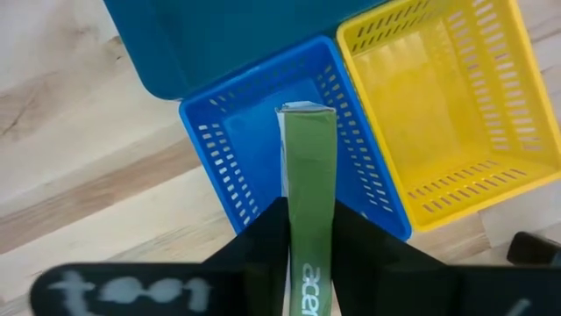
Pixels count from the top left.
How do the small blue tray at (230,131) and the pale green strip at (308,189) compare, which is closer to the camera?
the pale green strip

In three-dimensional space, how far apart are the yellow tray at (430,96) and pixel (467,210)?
0.101 metres

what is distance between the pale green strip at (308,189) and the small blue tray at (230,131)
0.180 metres

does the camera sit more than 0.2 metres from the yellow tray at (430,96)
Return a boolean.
true

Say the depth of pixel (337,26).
0.186 metres

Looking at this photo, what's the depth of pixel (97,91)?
0.253 metres

